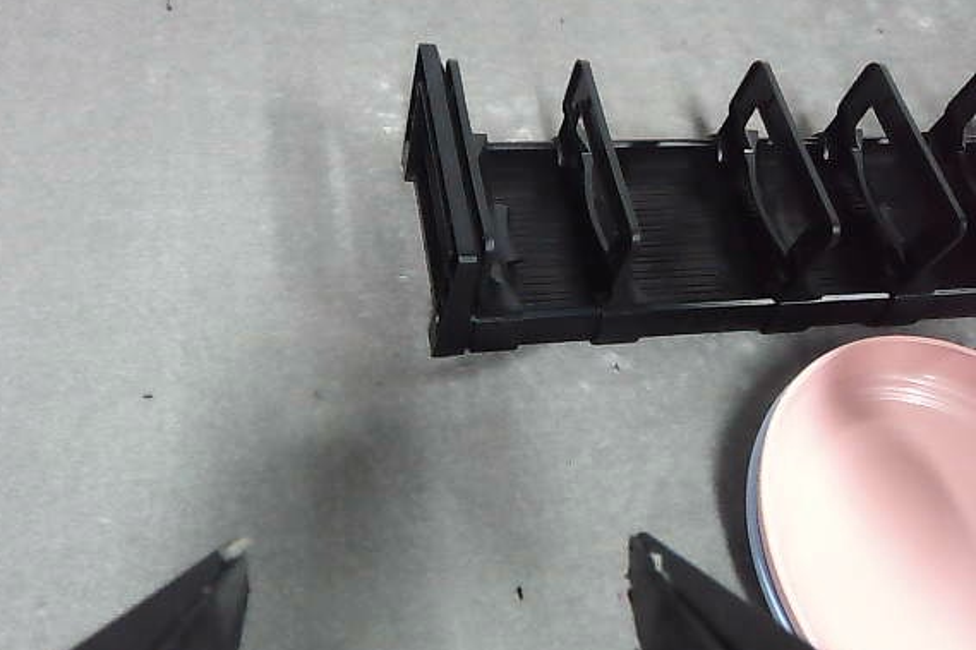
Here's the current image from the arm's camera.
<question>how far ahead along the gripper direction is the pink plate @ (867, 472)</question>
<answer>22.2 centimetres</answer>
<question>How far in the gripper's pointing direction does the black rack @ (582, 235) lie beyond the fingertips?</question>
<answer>29.6 centimetres</answer>
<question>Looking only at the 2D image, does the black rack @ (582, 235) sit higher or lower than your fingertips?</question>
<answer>higher</answer>
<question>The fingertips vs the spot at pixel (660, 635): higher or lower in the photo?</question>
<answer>higher</answer>
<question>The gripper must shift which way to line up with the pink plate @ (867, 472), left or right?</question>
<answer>right</answer>
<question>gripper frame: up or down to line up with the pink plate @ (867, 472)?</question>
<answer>down</answer>
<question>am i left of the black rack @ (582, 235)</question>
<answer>yes</answer>
